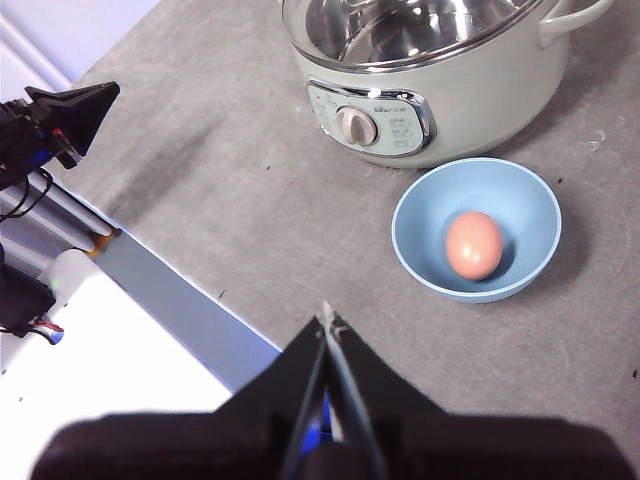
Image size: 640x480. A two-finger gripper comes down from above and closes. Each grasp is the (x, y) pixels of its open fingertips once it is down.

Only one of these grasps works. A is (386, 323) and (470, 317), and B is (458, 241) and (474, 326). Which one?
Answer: B

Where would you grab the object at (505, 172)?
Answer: [[385, 251], [462, 243]]

